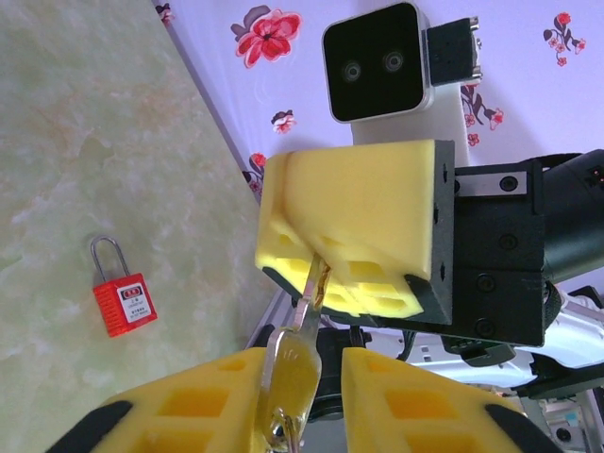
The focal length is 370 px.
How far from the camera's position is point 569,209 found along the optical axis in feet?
0.569

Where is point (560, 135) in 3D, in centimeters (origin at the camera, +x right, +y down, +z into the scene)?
(40.5, -14.2, 57.6)

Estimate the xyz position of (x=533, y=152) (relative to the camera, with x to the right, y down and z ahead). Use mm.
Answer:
(373, -119, 592)

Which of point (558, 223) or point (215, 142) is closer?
point (558, 223)

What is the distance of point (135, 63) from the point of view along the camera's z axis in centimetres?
48.3

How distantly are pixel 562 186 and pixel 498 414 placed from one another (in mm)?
159

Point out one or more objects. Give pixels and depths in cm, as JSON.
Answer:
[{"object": "mottled counter", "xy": [86, 142], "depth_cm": 36.2}, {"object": "key", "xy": [294, 362], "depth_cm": 8.2}, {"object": "red padlock", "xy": [124, 304], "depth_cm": 30.9}]

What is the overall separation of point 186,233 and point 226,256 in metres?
0.080

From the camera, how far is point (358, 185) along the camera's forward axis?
0.081 m

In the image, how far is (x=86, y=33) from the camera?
418 millimetres

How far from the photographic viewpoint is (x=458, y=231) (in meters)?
0.135

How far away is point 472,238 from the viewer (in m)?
0.132

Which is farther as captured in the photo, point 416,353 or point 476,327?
point 416,353

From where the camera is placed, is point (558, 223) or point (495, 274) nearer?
point (495, 274)

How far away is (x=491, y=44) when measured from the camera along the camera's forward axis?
55.3 centimetres

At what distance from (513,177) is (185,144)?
46.4 cm

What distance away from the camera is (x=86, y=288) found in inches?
12.02

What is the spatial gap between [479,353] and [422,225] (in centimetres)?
19.2
